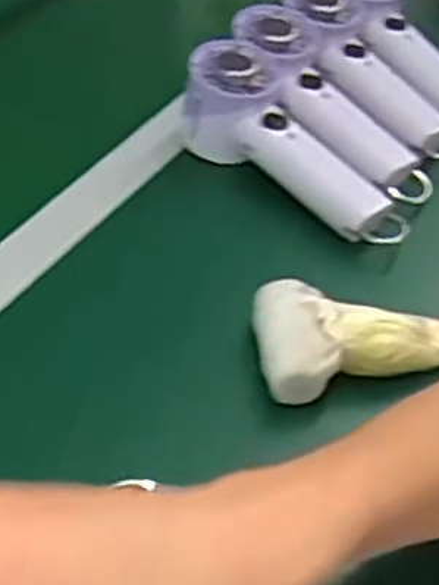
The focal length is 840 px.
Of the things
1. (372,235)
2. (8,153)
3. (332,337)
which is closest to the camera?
(332,337)

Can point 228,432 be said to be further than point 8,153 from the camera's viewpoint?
No

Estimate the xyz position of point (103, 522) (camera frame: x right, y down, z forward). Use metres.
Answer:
(-0.033, 0.064, 0.229)

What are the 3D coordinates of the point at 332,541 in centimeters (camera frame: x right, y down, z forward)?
(3.4, 7.4, 24.5)

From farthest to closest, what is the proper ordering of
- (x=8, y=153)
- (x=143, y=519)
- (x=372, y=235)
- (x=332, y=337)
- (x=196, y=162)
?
(x=8, y=153)
(x=196, y=162)
(x=372, y=235)
(x=332, y=337)
(x=143, y=519)

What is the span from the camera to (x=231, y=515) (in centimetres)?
24.0

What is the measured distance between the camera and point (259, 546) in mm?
235

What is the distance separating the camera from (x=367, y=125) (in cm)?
62.6

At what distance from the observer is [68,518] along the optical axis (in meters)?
0.227

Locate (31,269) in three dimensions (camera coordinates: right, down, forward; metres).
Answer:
(-0.129, -0.015, 0.572)

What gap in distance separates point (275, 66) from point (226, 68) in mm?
45

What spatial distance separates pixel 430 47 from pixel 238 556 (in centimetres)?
58.0

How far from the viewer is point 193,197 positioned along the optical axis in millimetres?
584

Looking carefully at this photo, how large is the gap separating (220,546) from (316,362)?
0.719 feet

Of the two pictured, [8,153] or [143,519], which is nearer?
[143,519]

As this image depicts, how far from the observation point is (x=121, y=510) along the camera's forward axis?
0.777 feet

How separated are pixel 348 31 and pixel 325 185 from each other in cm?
16.5

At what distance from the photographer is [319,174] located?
1.919ft

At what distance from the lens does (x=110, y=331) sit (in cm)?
60.0

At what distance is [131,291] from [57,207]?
77 millimetres

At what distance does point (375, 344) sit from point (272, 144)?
0.189m

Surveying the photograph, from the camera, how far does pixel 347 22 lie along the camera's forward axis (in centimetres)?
68.0

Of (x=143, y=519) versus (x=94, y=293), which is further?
(x=94, y=293)
